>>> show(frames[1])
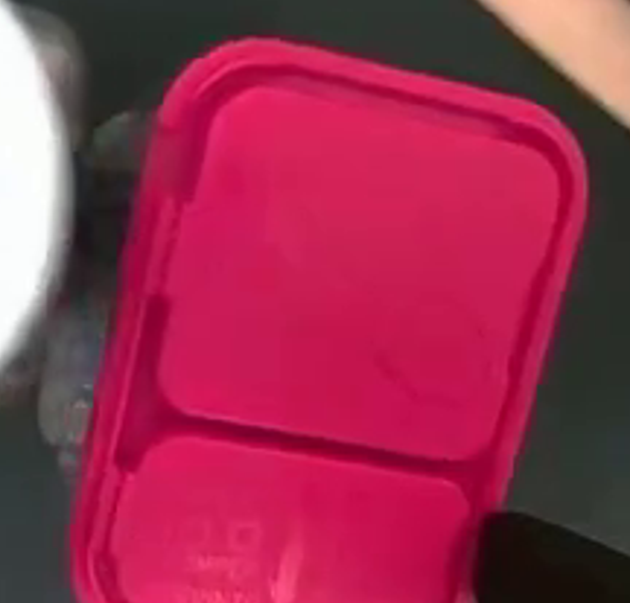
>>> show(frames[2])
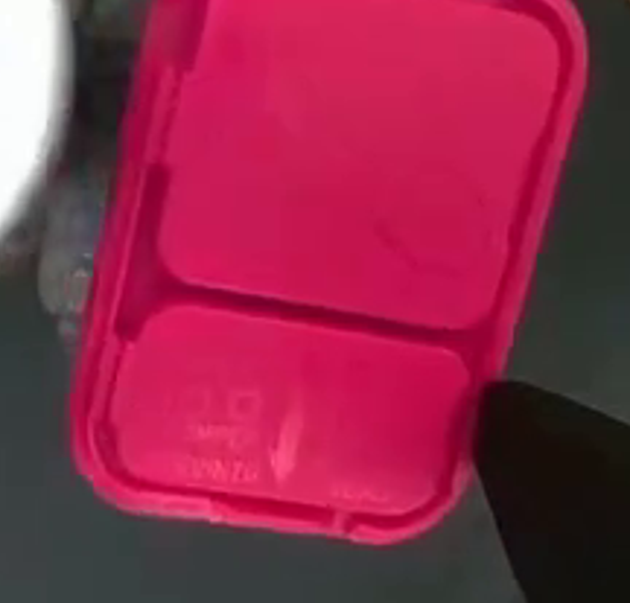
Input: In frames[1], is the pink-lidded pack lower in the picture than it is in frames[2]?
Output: yes
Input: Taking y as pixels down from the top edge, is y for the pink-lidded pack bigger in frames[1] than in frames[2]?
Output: yes
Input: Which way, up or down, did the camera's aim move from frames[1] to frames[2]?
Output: down
